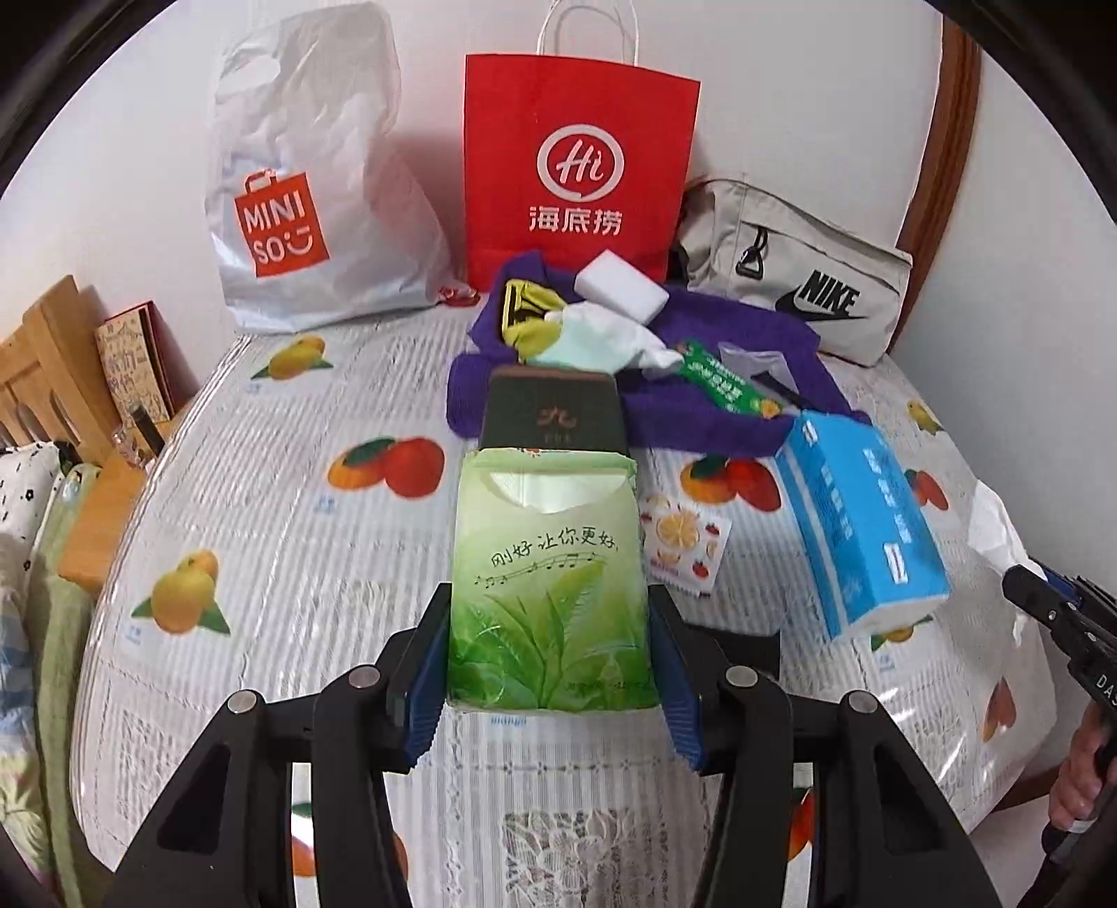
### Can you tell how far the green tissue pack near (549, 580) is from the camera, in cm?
10.4 cm

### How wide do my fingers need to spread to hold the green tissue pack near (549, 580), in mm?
51 mm

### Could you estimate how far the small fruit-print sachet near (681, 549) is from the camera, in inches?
10.0 in

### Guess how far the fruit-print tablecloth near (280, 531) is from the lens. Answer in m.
0.237 m

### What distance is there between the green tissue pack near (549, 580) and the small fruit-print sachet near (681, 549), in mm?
171 mm

